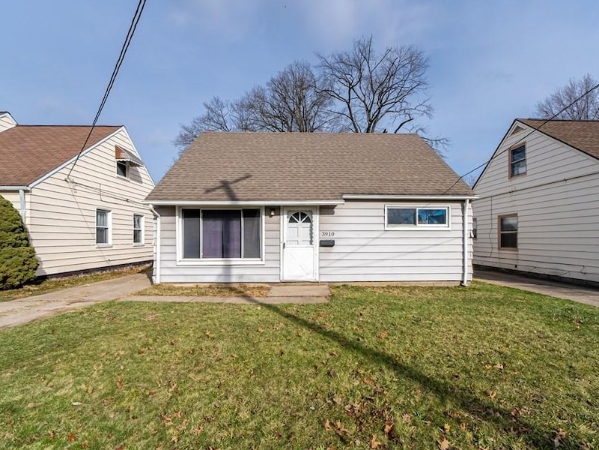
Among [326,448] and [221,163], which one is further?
[221,163]

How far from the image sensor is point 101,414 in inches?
114

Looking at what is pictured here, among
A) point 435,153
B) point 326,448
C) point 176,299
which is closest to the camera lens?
point 326,448

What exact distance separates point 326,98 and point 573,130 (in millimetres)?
18424

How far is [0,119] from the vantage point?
14.0 meters

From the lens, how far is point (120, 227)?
14.3 meters

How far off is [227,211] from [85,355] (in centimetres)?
565

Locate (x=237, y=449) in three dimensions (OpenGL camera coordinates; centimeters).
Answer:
(-46, -168, -240)

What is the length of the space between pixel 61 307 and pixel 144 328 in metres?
3.04

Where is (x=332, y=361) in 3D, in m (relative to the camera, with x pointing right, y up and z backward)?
(0.41, -1.66, -3.90)

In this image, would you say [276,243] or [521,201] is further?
[521,201]

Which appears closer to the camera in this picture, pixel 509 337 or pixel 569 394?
pixel 569 394

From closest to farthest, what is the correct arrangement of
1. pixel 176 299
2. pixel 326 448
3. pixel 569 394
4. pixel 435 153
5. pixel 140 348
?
pixel 326 448 < pixel 569 394 < pixel 140 348 < pixel 176 299 < pixel 435 153

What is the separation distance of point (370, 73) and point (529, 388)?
26.8 meters

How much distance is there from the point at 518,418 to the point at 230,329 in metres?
3.86

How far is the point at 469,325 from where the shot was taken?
5223 millimetres

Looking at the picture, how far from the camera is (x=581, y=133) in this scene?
11.0 meters

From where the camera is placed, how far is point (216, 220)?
367 inches

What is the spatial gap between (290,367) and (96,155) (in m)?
12.8

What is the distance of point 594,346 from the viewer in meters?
4.28

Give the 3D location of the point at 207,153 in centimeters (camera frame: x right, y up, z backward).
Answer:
(-318, 249, -1144)

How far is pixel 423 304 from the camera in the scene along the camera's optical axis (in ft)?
22.1

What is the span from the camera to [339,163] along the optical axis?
10.9 meters
